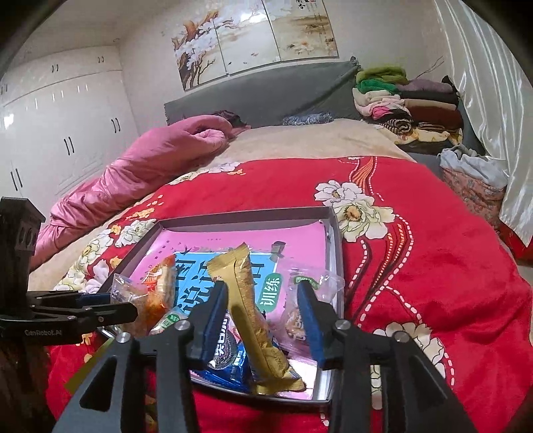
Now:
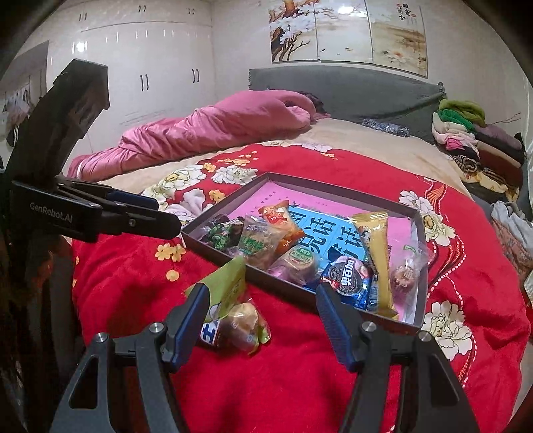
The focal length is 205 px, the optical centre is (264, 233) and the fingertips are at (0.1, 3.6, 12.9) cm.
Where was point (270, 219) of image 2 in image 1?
[146, 284]
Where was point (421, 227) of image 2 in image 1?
[335, 230]
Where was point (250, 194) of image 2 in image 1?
[144, 251]
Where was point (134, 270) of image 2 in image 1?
[64, 358]
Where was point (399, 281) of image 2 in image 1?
[293, 333]
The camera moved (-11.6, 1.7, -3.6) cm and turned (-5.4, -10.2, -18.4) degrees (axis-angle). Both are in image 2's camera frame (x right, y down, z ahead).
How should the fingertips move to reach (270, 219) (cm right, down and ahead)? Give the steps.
Match in image 1: (146, 284)
Lens distortion: too large to triangulate
Estimated depth: about 27.1 cm
Right of the camera = (x - centre x) * depth / focal length = (270 - 264) * 27.1 / 205 = 0.8 cm
Down from the camera = (y - centre y) * depth / focal length = (219 - 233) * 27.1 / 205 = -1.9 cm
From the fingertips = (right, down, depth) - fingertips = (0.8, -1.9, 27.1) - (0.1, 3.6, 12.9) = (0.7, -5.5, 14.2) cm
Between the fingers? no
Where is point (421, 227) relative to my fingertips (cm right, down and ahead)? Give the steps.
Match in image 1: (335, 230)
Lens distortion: too large to triangulate
Estimated depth: about 24.1 cm
Right of the camera: about 23.5 cm
Down from the camera: about -0.8 cm
From the fingertips = (right, down, depth) - fingertips = (23.5, -0.8, 24.1) - (0.1, 3.6, 12.9) = (23.4, -4.4, 11.2) cm
Between the fingers? no
